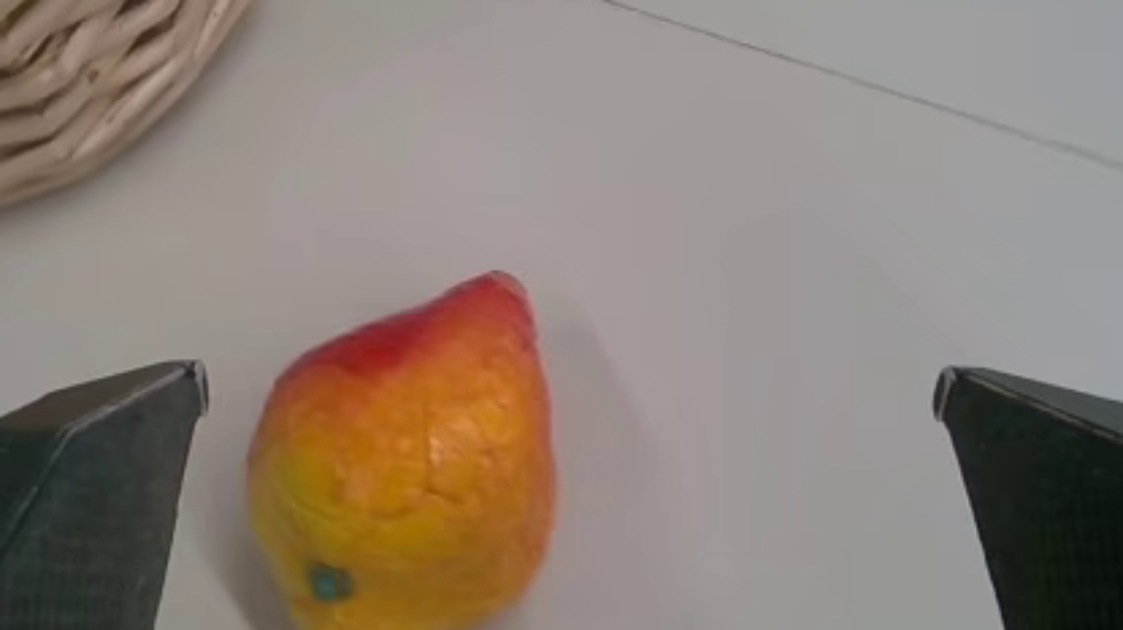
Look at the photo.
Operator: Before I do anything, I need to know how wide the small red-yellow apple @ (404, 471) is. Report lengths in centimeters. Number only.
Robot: 4.7
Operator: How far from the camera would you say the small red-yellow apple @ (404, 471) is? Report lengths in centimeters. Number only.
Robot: 15.2
